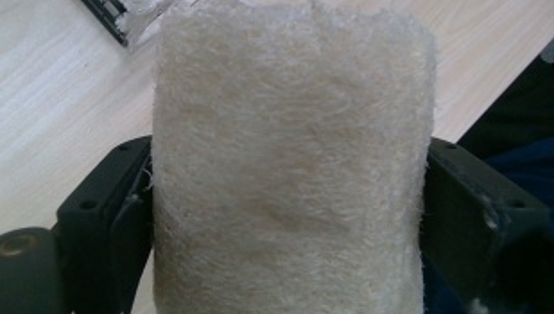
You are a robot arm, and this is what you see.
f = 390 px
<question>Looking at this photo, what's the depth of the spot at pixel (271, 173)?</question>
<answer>0.072 meters</answer>
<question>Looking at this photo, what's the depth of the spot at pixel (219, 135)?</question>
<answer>0.071 meters</answer>
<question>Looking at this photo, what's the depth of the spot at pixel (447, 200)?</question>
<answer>0.083 meters</answer>
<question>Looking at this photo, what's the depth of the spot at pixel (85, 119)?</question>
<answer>0.210 meters</answer>
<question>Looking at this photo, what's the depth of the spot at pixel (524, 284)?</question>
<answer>0.073 meters</answer>
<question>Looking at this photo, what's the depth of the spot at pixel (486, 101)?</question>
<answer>0.324 meters</answer>
